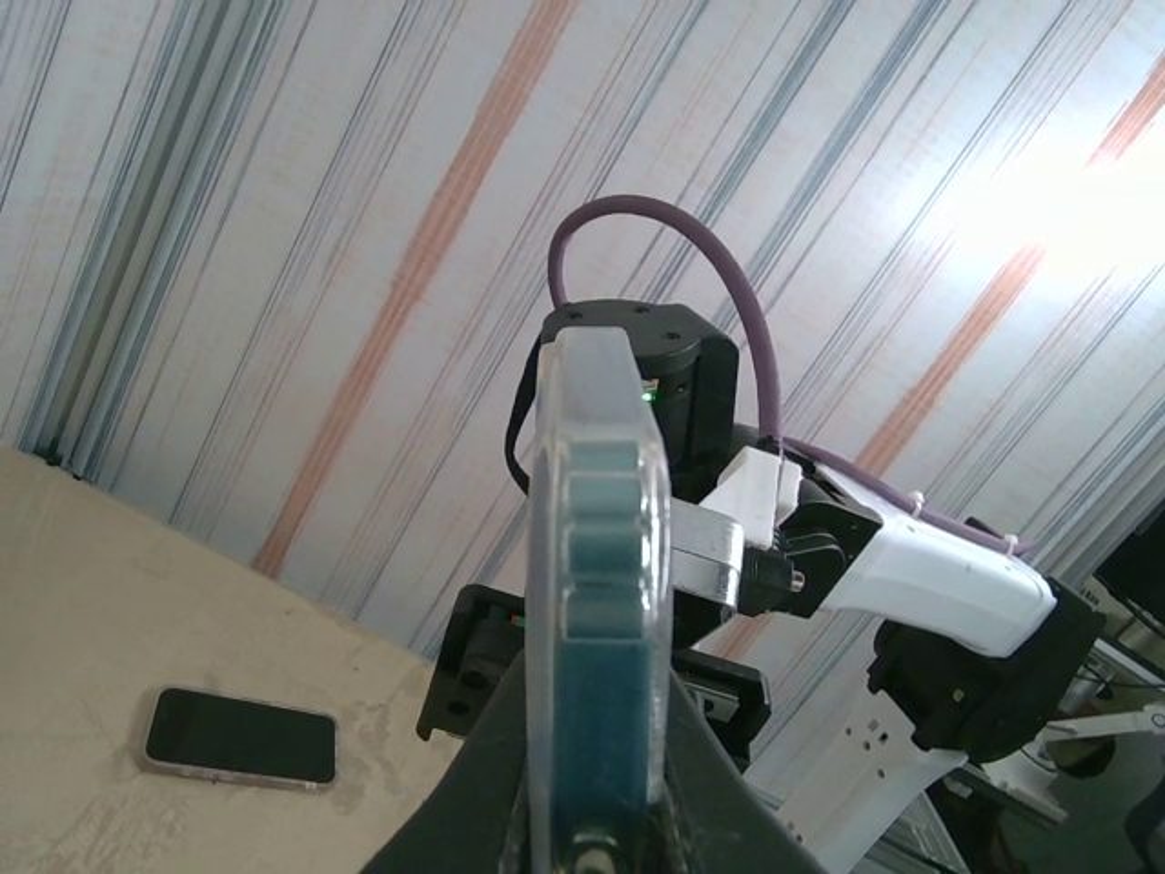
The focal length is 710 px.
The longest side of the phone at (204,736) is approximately 14 cm.
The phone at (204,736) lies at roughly 55 cm from the camera.
